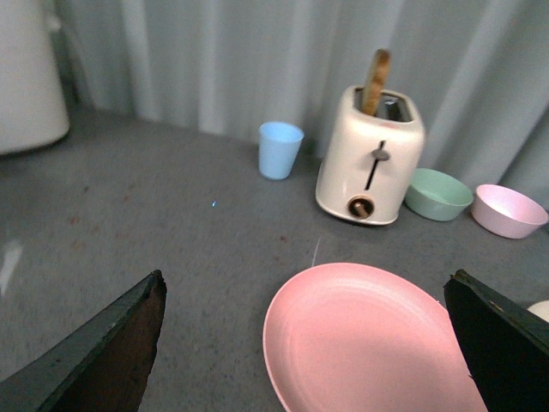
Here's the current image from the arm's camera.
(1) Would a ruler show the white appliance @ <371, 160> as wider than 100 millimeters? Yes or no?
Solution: Yes.
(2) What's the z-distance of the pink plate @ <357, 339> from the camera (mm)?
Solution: 379 millimeters.
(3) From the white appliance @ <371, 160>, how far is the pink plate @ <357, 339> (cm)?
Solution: 23.8 centimeters.
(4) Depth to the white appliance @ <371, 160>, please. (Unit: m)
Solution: 0.477 meters.
